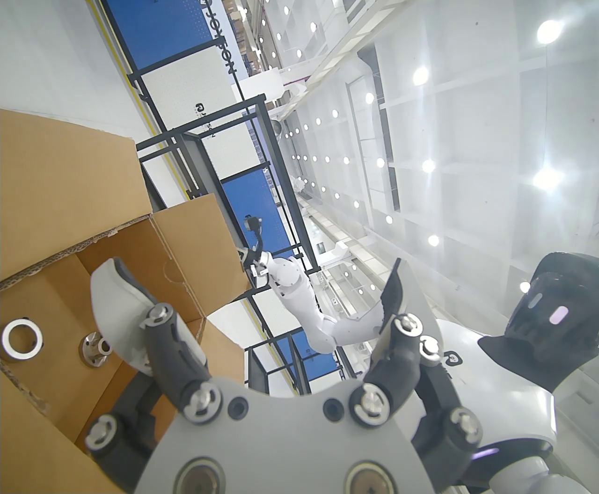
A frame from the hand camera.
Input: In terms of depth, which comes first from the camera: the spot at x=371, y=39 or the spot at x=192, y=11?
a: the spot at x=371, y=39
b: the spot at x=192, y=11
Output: b
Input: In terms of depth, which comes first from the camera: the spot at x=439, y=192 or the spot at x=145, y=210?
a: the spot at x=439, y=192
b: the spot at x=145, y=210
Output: b
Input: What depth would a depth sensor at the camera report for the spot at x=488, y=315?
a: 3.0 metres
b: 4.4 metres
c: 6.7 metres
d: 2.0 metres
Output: b
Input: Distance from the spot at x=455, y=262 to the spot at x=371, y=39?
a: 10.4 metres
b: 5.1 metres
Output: b
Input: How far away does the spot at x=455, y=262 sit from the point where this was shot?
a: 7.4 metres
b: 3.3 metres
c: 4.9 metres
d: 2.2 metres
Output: c
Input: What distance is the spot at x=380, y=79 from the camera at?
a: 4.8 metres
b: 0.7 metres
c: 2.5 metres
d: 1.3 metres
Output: a
